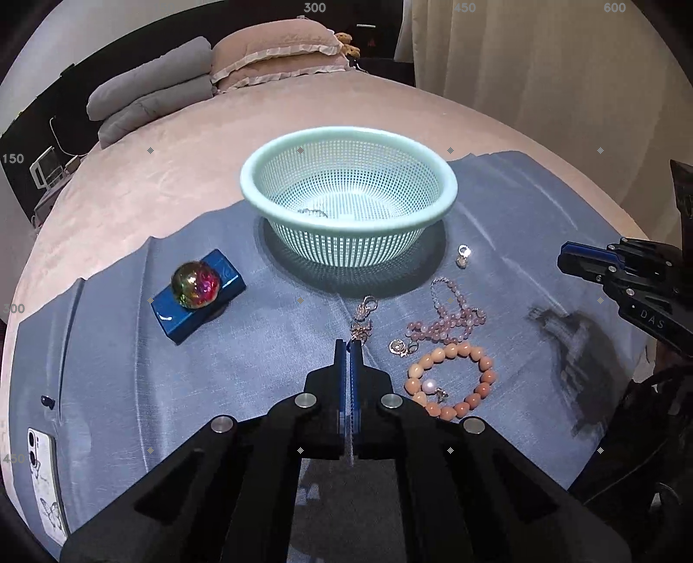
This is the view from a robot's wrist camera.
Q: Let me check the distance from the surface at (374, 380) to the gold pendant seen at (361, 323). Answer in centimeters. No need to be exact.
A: About 13 cm
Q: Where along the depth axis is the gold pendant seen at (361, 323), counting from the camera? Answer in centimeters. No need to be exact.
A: About 22 cm
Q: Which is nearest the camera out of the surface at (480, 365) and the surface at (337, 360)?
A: The surface at (337, 360)
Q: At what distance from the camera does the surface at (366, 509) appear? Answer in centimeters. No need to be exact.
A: About 13 cm
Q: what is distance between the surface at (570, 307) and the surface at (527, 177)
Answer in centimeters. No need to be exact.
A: About 27 cm
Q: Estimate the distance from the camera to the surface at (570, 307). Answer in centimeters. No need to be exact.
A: About 22 cm
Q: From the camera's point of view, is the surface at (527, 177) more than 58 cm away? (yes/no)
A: No
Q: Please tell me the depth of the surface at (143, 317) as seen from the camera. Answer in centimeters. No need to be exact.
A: About 21 cm
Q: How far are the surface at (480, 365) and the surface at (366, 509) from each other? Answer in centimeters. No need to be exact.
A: About 14 cm
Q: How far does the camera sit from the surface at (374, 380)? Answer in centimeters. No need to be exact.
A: About 9 cm
